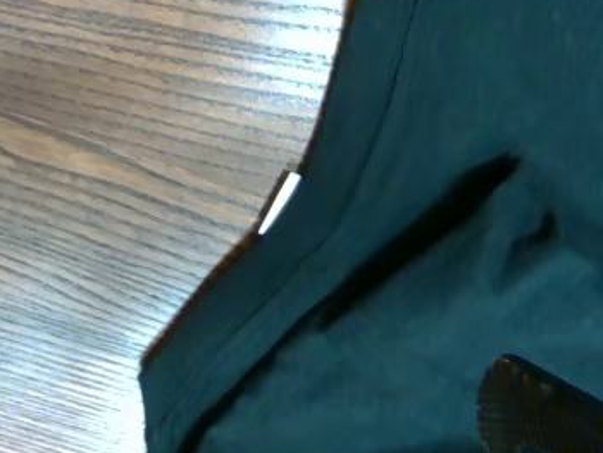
[request] What's the distance between the gripper's fingertips and the black fabric located at (524, 216)? Tell me briefly.
[reply] Close to 16.3 centimetres.
